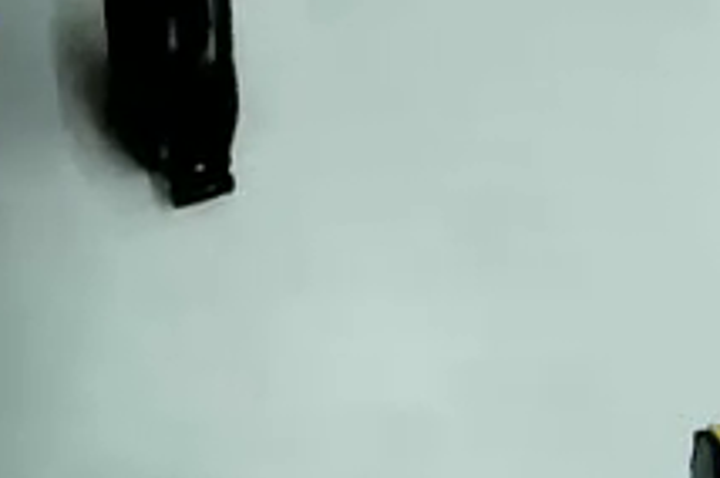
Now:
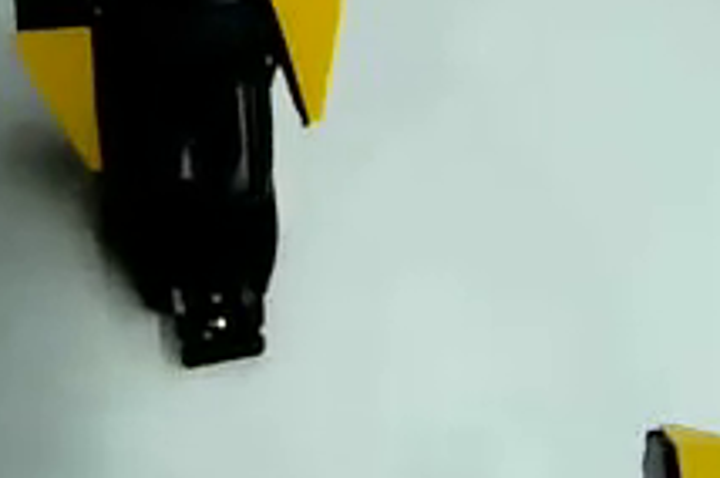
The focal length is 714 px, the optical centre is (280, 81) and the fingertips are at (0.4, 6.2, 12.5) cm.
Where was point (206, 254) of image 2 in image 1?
[187, 119]
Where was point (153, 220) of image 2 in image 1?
[142, 99]
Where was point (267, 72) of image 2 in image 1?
out of view
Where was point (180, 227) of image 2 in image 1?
[164, 91]
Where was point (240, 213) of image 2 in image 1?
[210, 79]
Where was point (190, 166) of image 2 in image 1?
[175, 37]
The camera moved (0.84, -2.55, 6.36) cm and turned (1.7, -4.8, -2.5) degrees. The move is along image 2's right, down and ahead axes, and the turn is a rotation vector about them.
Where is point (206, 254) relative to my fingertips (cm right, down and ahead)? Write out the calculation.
Same point in image 1: (187, 119)
Lens distortion: small
Corrected for the turn = (187, 119) rotated by (-1.7, 4.8, 2.5) degrees = (245, 137)
Parallax in y = 137 - 254 = -117 px
Pixels from centre = 137 - 81 = 56 px
Depth = (focal length * move down - pixels from centre * move ahead) / parallax = (714 * (-2.55) - 56 * 6.36) / (-117) = (-1820.7 - 356.16) / (-117) = -2176.86 / (-117) = 18.6 cm
Right of the camera = (x - centre x) * depth / focal length = (206 - 280) * 18.6 / 714 = -1.9 cm
Down from the camera = (y - centre y) * depth / focal length = (254 - 81) * 18.6 / 714 = 4.5 cm
From the fingertips = (right, down, depth) - fingertips = (-1.9, 4.5, 18.6) - (0.4, 6.2, 12.5) = (-2.3, -1.7, 6.1) cm
Between the fingers? no
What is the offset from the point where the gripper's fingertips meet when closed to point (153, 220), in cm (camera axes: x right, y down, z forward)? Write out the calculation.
Same point in image 1: (142, 99)
Lens distortion: small
Corrected for the turn = (142, 99) rotated by (-1.7, 4.8, 2.5) degrees = (202, 115)
Parallax in y = 115 - 220 = -105 px
Pixels from centre = 115 - 81 = 34 px
Depth = (focal length * move down - pixels from centre * move ahead) / parallax = (714 * (-2.55) - 34 * 6.36) / (-105) = (-1820.7 - 216.24) / (-105) = -2036.94 / (-105) = 19.4 cm
Right of the camera ≈ -3.6 cm
Down from the camera ≈ 3.9 cm
From the fingertips = (right, down, depth) - fingertips = (-3.6, 3.9, 19.4) - (0.4, 6.2, 12.5) = (-4.0, -2.3, 6.9) cm
Between the fingers? no
